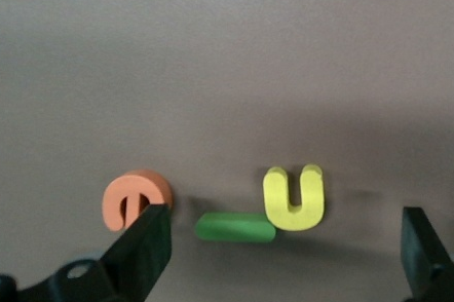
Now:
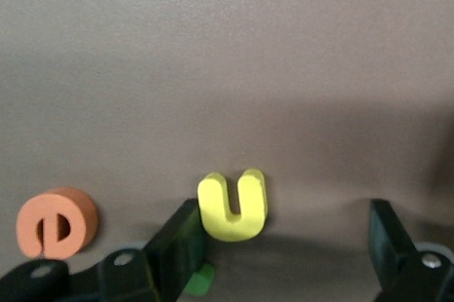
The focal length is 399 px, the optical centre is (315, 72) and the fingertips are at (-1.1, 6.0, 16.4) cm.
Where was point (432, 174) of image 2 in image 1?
out of view
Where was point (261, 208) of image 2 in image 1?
[321, 201]
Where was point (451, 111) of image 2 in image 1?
out of view
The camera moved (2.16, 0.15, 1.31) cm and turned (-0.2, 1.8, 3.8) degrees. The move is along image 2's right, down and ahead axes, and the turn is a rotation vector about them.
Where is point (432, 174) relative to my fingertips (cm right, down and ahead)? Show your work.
Same point in image 1: out of view, so can't triangulate
Depth by eye ≈ 14.8 cm
Right of the camera = (x - centre x) * depth / focal length = (432 - 315) * 14.8 / 399 = 4.3 cm
Down from the camera = (y - centre y) * depth / focal length = (174 - 72) * 14.8 / 399 = 3.8 cm
From the fingertips = (right, down, depth) - fingertips = (4.3, 3.8, 14.8) - (-1.1, 6.0, 16.4) = (5.4, -2.2, -1.6) cm
Between the fingers? no
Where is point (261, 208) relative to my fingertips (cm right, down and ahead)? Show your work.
Same point in image 1: (321, 201)
Lens distortion: small
With the camera's turn undone = (321, 201) rotated by (0.2, -1.8, -3.8) degrees = (317, 199)
Parallax in x = 317 - 261 = 56 px
Pixels from centre = 317 - 315 = 2 px
Depth = (focal length * move right - pixels from centre * move ahead) / parallax = (399 * 2.16 - 2 * 1.31) / 56 = (861.84 - 2.62) / 56 = 859.22 / 56 = 15.3 cm
Right of the camera = (x - centre x) * depth / focal length = (261 - 315) * 15.3 / 399 = -2.1 cm
Down from the camera = (y - centre y) * depth / focal length = (208 - 72) * 15.3 / 399 = 5.2 cm
From the fingertips = (right, down, depth) - fingertips = (-2.1, 5.2, 15.3) - (-1.1, 6.0, 16.4) = (-1.0, -0.8, -1.1) cm
Between the fingers? yes
